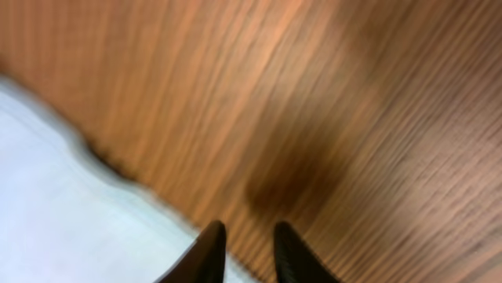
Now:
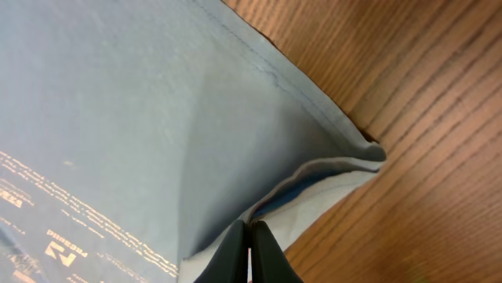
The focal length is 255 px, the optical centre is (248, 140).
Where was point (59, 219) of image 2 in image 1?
out of view
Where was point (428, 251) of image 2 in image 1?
out of view
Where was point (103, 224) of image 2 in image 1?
out of view
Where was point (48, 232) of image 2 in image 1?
out of view
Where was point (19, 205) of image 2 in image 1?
out of view
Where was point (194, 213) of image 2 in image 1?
out of view
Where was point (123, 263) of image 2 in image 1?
out of view
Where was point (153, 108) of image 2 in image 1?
out of view
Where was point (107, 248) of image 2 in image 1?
out of view
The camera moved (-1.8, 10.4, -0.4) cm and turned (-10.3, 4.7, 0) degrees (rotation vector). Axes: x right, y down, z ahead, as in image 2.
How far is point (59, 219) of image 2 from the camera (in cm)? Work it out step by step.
In image 1: out of view, so can't triangulate
Depth ≈ 29.4 cm
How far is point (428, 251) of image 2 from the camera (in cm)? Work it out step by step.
In image 1: out of view, so can't triangulate
Depth ≈ 19.2 cm
